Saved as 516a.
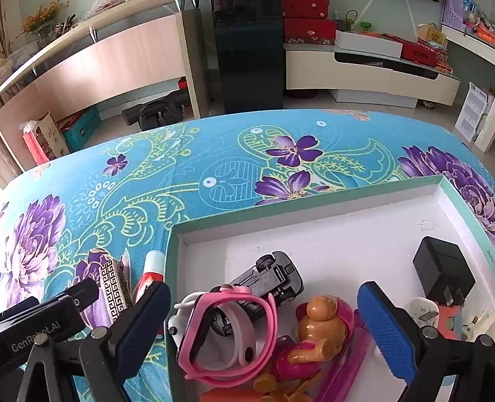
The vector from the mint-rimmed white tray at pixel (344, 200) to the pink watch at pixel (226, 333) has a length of 150 mm.
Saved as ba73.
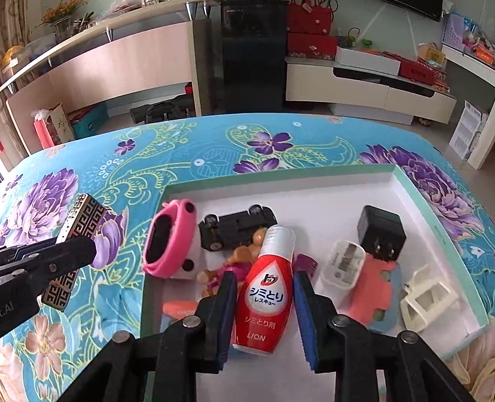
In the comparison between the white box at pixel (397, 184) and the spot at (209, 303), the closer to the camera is the spot at (209, 303).
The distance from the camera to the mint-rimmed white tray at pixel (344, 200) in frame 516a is 200 mm.
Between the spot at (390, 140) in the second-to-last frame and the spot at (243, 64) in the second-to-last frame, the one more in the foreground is the spot at (390, 140) in the second-to-last frame.
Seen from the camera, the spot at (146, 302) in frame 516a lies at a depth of 84 mm.
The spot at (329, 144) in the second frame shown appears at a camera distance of 336 mm.
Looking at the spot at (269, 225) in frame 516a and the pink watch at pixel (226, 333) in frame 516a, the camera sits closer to the pink watch at pixel (226, 333) in frame 516a.
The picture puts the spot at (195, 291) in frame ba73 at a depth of 191 mm.
